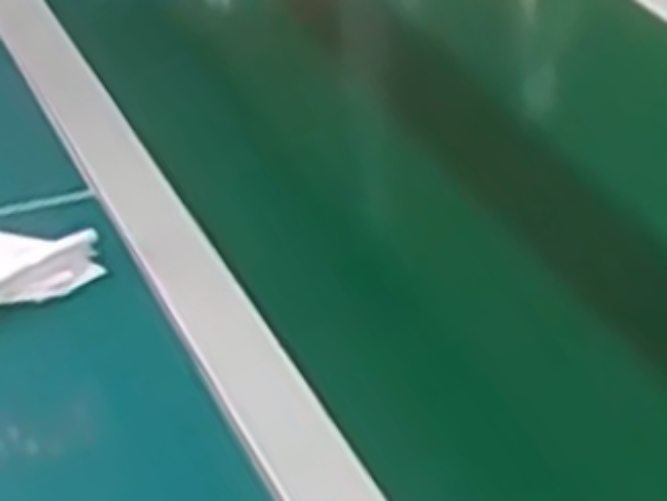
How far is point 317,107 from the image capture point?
1939 mm

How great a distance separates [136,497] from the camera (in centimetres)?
65.1

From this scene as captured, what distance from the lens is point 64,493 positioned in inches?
26.12

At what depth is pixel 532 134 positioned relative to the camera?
5.626 feet

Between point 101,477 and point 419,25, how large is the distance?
1257mm

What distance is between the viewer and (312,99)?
1930mm

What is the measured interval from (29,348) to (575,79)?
973 mm

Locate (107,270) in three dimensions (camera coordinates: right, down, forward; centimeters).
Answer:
(-11.7, 1.0, 82.7)

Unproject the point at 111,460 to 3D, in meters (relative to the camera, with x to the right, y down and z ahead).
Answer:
(-0.094, 0.090, 0.671)

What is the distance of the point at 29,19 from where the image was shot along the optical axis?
48.50 inches

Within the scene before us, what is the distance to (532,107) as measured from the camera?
1.670 meters

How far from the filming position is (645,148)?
159.8 centimetres

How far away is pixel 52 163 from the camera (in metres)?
1.158

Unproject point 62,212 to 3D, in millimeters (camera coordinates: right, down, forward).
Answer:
(-145, -20, 858)

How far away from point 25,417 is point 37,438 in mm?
13
